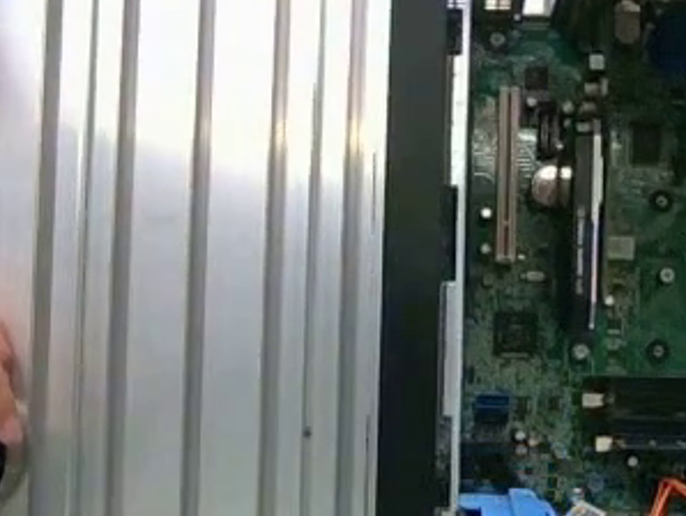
How much farther point x=93, y=309 is than point x=535, y=480 from the camera: 66 millimetres.
The picture puts point x=199, y=90 at a depth of 504 millimetres.
In camera coordinates, point x=539, y=367 has a depth of 441 millimetres.
